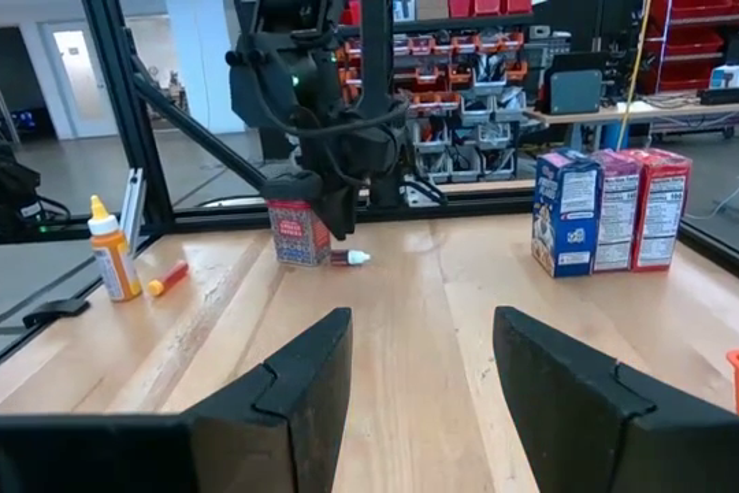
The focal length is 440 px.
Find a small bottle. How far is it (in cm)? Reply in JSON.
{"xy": [110, 245], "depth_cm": 47.6}
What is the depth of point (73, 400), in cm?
35.2
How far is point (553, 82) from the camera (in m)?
2.040
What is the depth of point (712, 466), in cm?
4.4
